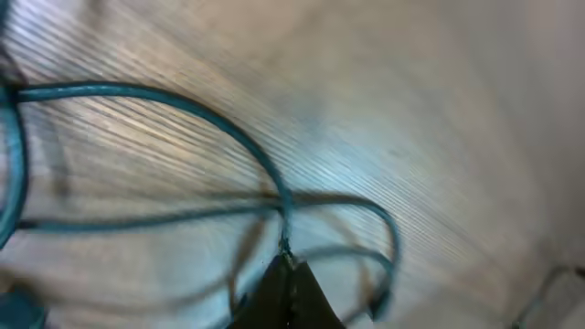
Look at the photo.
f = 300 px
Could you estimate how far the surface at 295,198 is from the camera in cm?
I'd estimate 17.3 centimetres.
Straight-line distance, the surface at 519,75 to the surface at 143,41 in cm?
Best guess: 25.8 centimetres.
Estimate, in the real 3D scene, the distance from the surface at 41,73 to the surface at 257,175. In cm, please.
It comes to 9.4 centimetres.
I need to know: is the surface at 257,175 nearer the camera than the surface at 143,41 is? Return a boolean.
false
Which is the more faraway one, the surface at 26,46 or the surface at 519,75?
The surface at 519,75, by depth.
